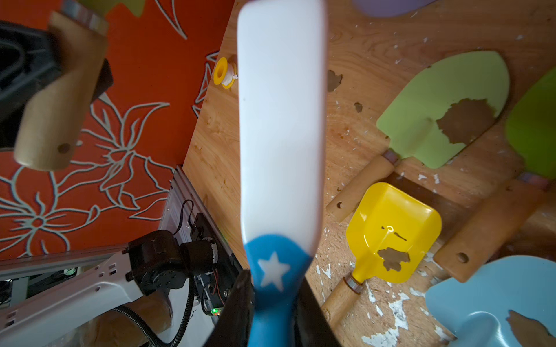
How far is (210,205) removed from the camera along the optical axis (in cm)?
45.6

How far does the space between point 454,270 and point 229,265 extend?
340 mm

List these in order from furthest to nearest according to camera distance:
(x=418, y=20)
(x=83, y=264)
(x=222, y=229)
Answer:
(x=83, y=264) → (x=222, y=229) → (x=418, y=20)

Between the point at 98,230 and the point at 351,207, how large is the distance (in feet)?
2.31

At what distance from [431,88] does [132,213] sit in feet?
2.46

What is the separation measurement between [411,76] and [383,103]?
0.03 meters

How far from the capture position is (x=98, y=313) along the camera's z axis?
285 millimetres

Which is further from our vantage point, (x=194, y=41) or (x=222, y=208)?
(x=194, y=41)

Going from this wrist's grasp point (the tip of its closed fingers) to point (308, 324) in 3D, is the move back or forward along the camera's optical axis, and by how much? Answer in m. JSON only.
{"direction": "back", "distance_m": 0.041}

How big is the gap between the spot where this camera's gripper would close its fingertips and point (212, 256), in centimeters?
34.5

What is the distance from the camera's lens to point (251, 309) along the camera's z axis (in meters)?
0.06

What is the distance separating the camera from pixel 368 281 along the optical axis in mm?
217

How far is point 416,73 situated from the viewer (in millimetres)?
206

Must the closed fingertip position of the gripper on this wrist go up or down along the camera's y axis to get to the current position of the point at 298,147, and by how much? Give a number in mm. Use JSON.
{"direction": "up", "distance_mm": 57}

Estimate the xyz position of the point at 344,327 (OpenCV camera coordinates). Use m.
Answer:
(0.085, 0.173, 0.228)

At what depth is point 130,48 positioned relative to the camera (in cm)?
43.9

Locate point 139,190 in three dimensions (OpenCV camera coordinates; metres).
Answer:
(-0.401, 0.061, 0.589)

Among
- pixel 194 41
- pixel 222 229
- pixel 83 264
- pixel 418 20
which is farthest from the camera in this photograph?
pixel 83 264

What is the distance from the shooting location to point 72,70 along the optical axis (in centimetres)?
13.4

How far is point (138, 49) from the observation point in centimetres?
44.7

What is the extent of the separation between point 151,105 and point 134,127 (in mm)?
67

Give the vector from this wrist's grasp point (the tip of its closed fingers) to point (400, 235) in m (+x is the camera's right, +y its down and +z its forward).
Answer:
(0.127, 0.011, 0.099)

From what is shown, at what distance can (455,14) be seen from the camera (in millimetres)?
188

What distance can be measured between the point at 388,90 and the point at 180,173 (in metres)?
0.57

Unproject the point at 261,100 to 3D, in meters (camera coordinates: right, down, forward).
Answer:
(-0.003, -0.020, 0.061)

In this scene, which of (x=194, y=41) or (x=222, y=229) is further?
(x=194, y=41)

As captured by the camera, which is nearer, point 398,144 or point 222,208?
point 398,144
